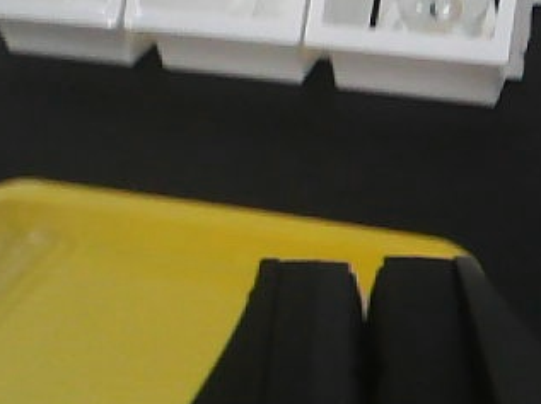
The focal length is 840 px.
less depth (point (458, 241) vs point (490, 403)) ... point (490, 403)
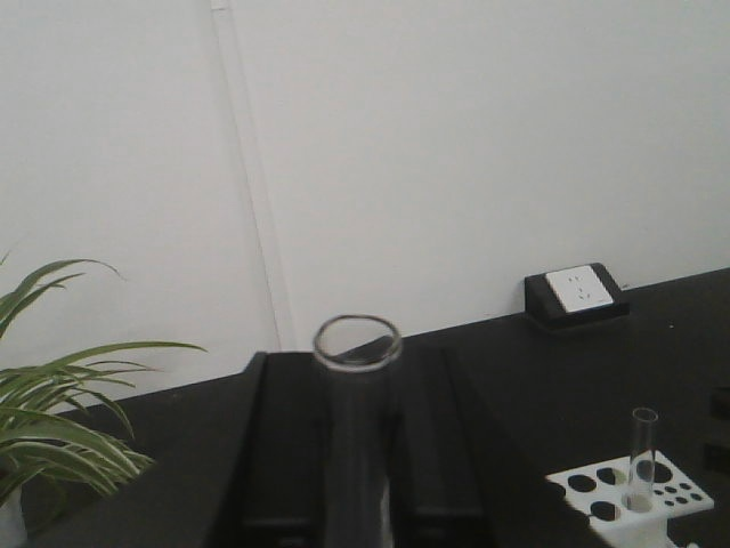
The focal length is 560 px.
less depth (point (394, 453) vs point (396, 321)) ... point (394, 453)
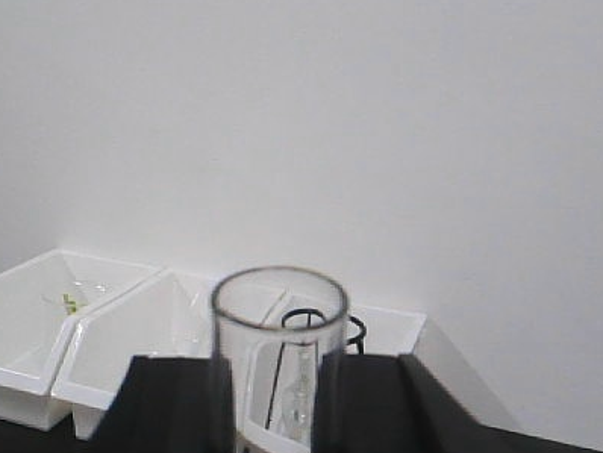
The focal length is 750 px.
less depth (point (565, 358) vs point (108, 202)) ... point (565, 358)
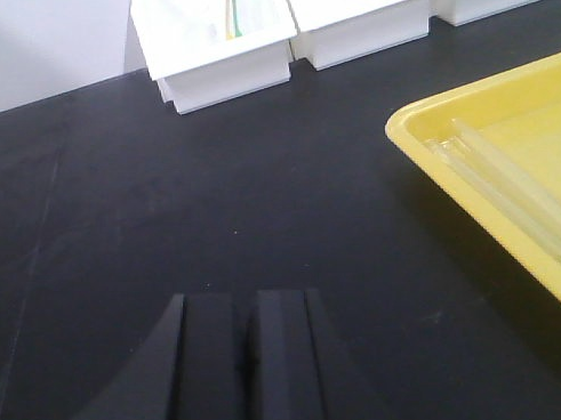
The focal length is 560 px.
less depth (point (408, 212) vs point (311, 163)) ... point (408, 212)
